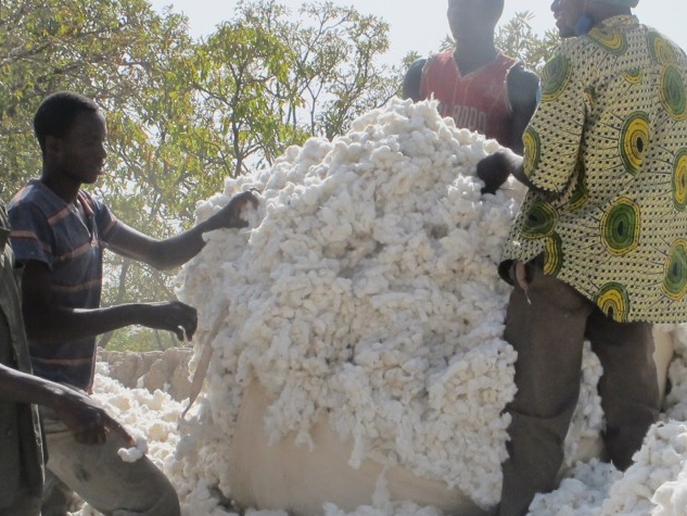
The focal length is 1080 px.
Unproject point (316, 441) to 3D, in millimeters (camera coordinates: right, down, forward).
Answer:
(-85, 575, 3369)

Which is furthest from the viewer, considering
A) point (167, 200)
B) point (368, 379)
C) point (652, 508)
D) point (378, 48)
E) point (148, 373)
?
point (378, 48)

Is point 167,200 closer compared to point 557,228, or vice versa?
point 557,228

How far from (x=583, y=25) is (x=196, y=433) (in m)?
1.81

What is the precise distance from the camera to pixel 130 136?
9172mm

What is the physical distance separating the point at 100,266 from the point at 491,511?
1.56 metres

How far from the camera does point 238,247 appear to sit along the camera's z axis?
3779mm

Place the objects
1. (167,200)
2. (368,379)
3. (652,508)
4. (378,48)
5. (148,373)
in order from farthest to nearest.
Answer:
(378,48) → (167,200) → (148,373) → (368,379) → (652,508)

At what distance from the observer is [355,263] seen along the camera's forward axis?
3.52m

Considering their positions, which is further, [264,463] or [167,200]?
[167,200]

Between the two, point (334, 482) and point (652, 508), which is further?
point (334, 482)

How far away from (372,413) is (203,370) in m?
0.69

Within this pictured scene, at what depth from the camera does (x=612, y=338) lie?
335 cm

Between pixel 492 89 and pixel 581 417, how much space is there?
137 cm

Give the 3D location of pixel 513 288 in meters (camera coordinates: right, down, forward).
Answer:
(0.53, 0.10, 3.39)

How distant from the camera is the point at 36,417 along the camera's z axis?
3032 mm

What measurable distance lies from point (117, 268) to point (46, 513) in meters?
10.4

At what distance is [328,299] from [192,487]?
86 cm

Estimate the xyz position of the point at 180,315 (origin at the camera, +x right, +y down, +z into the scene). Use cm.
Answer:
(-52, 18, 343)

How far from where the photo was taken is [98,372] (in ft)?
18.3

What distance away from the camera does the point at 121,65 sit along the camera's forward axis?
30.2 feet

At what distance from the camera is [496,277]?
3491 millimetres

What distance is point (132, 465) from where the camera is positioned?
3.49m
